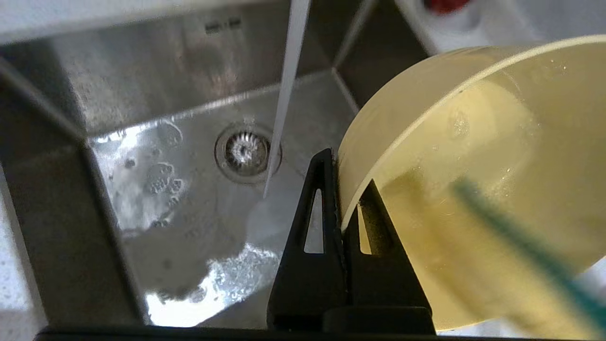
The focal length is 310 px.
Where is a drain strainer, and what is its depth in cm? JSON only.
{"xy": [243, 147], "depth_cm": 54.8}
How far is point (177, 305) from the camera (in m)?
0.455
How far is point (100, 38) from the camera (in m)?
0.352
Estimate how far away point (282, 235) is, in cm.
52.1
